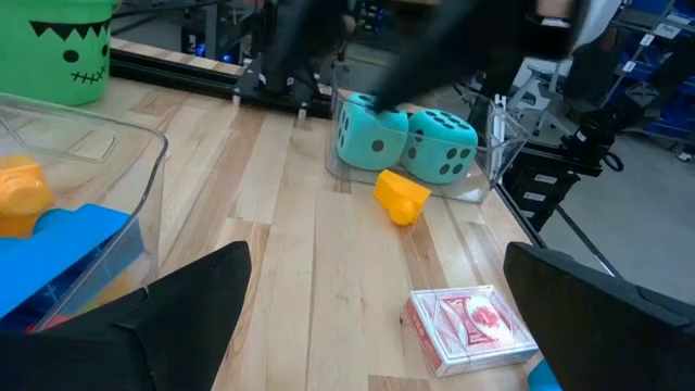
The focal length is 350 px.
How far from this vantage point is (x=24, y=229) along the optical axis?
0.735ft

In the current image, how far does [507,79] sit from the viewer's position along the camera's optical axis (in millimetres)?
577

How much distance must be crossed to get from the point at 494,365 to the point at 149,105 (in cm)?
53.1

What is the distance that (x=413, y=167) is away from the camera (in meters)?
0.455

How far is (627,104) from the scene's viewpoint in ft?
1.952

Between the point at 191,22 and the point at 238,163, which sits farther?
the point at 191,22

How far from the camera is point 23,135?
0.818ft

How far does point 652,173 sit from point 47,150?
15.631 feet

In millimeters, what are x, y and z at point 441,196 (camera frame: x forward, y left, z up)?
(481, -125, 4)

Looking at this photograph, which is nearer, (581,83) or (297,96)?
(297,96)

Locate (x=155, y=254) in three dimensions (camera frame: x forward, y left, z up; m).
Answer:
(0.286, 0.159, -0.045)

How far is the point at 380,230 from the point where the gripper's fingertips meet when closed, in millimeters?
283

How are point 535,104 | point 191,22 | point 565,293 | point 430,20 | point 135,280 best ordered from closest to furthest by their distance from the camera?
point 565,293, point 430,20, point 135,280, point 191,22, point 535,104

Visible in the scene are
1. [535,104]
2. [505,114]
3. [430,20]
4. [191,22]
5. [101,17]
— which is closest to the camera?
[430,20]

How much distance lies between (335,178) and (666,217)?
344.3 centimetres

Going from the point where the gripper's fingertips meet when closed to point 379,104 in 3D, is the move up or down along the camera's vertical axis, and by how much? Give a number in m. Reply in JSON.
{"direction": "up", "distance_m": 0.060}

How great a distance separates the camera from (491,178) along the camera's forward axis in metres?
0.476

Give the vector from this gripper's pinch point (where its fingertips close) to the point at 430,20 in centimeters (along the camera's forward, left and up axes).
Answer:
(4.4, -2.5, 9.8)

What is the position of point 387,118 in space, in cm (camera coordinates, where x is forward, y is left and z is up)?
(44.1, -4.7, 10.1)

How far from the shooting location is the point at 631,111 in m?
0.595

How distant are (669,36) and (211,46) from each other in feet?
14.285

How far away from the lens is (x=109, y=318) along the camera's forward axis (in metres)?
0.061

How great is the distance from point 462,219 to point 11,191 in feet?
1.392

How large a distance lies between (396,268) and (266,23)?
15.66 inches

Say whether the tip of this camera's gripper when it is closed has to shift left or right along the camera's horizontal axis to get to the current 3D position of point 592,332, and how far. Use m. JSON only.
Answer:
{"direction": "right", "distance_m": 0.041}

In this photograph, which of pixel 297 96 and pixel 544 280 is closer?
pixel 544 280

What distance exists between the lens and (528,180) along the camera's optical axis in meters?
0.683
